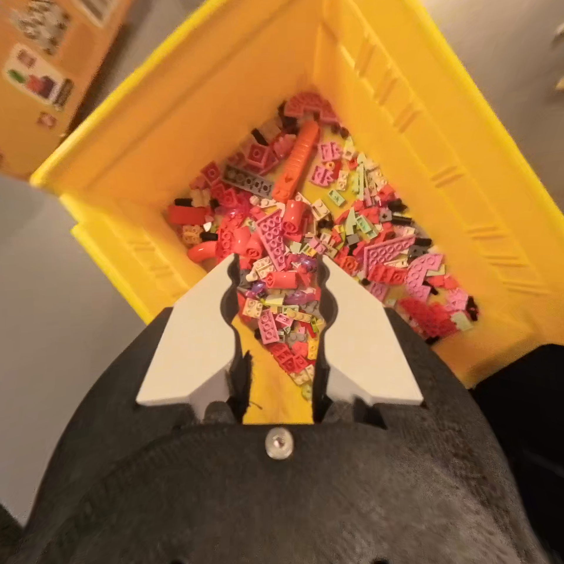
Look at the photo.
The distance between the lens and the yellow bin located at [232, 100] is 172 millimeters.
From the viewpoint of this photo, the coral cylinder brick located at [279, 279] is 213 millimeters away.
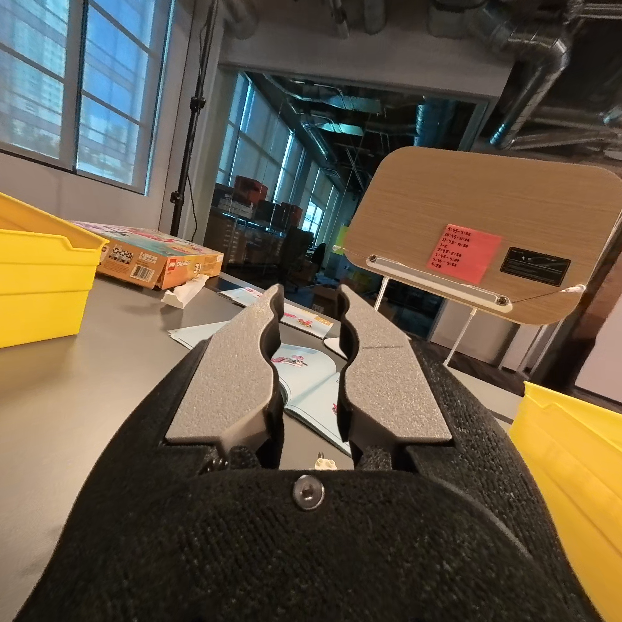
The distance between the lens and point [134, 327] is 317 millimeters.
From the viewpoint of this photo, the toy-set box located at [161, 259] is 431 millimeters away.
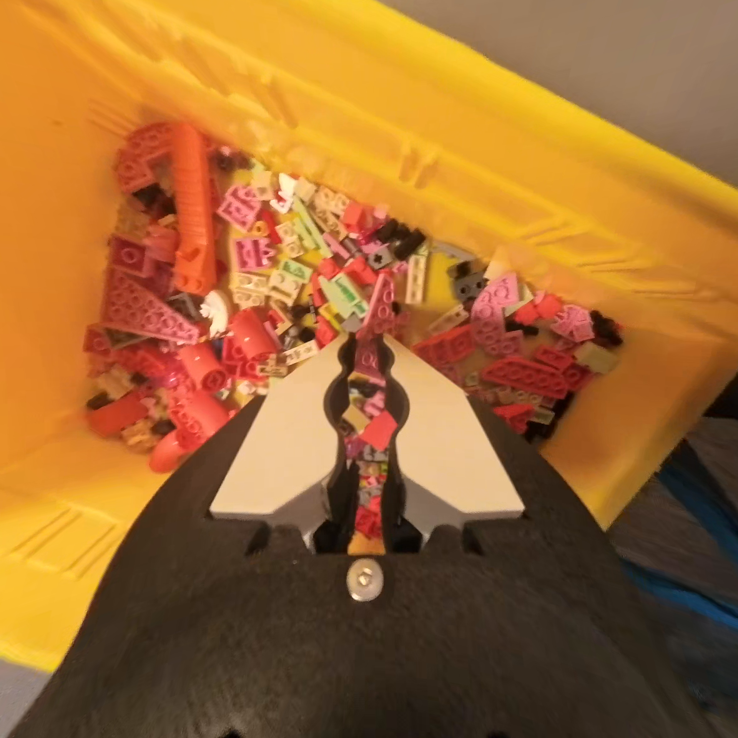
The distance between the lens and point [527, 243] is 113 millimeters.
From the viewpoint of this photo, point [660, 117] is 142 millimeters away.
